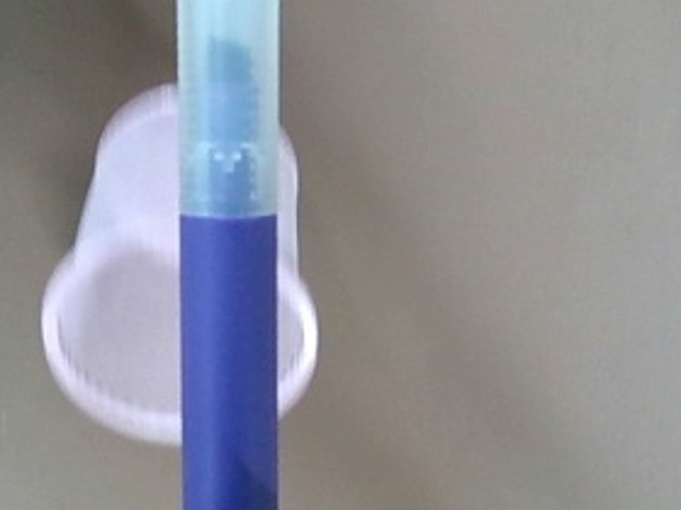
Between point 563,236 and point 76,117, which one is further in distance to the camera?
point 563,236

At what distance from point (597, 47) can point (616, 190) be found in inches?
2.67

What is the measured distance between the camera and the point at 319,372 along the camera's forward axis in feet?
1.489

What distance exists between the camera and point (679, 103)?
377mm

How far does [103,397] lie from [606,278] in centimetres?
23.0

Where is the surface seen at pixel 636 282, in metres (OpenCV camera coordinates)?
(0.132, 0.013, 0.431)

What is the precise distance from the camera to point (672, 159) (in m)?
0.392

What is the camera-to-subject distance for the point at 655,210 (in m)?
0.408

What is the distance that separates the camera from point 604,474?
51.2cm

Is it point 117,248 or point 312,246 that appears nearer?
point 117,248

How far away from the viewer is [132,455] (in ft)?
1.585

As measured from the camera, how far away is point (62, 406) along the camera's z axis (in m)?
0.458

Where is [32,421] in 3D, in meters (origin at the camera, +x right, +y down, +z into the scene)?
(-0.154, 0.083, 0.464)

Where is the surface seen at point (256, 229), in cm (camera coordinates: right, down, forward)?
(-1.3, -0.4, 14.1)

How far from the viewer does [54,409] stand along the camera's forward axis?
1.507 ft

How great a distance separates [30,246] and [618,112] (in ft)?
0.821

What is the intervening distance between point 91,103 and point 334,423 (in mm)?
206

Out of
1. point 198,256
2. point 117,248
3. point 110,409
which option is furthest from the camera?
point 110,409

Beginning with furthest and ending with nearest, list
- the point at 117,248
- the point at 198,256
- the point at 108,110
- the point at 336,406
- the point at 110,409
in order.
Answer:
the point at 336,406 > the point at 108,110 > the point at 110,409 > the point at 117,248 > the point at 198,256

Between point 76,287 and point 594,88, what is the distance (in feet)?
0.690

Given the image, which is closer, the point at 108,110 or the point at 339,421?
the point at 108,110

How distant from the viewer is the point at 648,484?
0.519 metres

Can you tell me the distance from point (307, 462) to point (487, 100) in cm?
22.0
